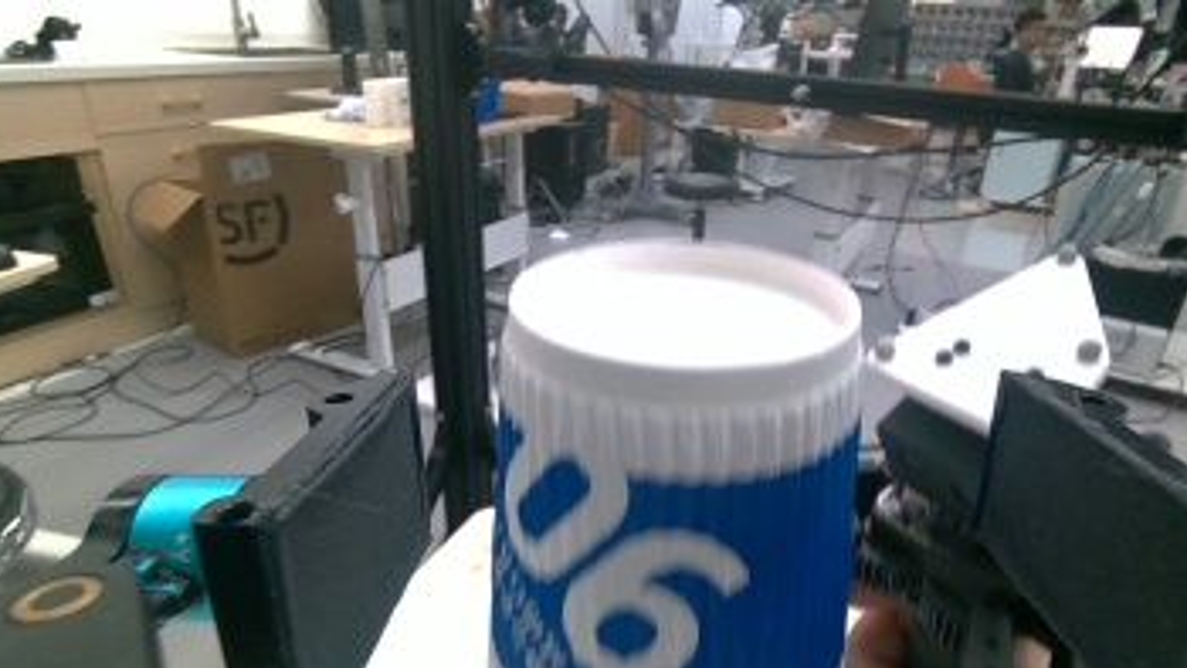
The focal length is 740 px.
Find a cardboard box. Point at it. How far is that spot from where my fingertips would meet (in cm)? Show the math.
Where the fingertips would meet: at (700, 455), depth ≈ 11.4 cm
Cardboard box: at (249, 228), depth ≈ 228.4 cm
Ahead = object depth - fingertip depth = 228.4 - 11.4 = 217.0 cm
Right of the fingertips ≈ -122.1 cm
Down from the fingertips ≈ -56.2 cm
Total distance = √(ahead² + right² + down²) = √(217.0² + (-122.1)² + (-56.2)²) = 255.3 cm
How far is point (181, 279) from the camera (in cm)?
249.9
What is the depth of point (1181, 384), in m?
2.487
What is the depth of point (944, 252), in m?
3.435
